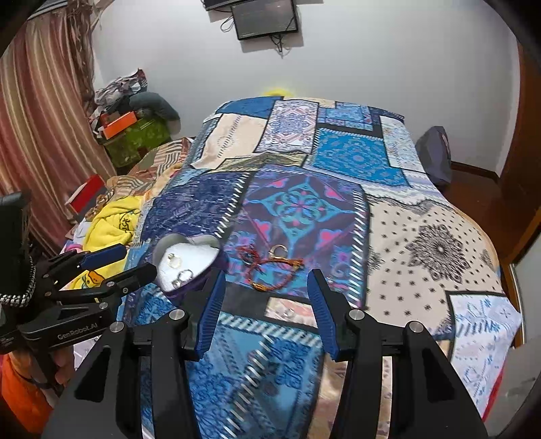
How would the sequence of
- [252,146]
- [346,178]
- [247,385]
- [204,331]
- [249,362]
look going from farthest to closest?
[252,146] > [346,178] > [249,362] > [247,385] > [204,331]

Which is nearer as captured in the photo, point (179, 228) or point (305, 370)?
point (305, 370)

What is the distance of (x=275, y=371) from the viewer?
6.54 inches

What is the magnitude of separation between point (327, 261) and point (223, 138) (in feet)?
1.76

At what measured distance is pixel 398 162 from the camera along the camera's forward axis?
0.49 meters

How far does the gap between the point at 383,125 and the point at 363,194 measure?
444 millimetres

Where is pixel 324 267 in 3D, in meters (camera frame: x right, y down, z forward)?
(0.079, 0.057, 0.257)

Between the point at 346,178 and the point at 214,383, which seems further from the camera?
the point at 346,178

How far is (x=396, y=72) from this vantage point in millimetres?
878

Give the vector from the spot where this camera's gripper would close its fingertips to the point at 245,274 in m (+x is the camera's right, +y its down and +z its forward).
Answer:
(-0.024, 0.028, 0.133)

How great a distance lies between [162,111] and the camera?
4.496 feet

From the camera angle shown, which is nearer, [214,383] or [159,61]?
[214,383]

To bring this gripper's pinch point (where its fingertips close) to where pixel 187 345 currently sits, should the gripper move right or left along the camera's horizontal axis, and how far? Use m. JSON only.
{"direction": "left", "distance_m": 0.029}

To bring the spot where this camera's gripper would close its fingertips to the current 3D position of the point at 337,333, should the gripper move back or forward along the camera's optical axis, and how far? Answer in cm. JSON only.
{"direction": "back", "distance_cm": 6.1}

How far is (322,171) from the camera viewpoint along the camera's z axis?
42.2 centimetres

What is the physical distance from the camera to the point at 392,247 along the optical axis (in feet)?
0.80

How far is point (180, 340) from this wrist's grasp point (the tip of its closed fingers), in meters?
0.07

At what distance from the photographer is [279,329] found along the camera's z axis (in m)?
0.20

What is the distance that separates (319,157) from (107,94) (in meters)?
1.75

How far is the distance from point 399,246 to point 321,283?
212mm

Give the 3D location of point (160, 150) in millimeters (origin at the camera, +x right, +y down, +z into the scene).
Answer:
(-607, -432, 1067)

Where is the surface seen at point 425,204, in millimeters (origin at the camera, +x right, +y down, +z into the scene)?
(281, -34, 283)

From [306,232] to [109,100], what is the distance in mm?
1840

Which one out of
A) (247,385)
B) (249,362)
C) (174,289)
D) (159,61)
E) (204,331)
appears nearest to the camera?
(204,331)

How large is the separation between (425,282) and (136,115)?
5.877 ft

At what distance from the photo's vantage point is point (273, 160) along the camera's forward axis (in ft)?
1.49

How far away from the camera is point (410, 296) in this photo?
0.17m
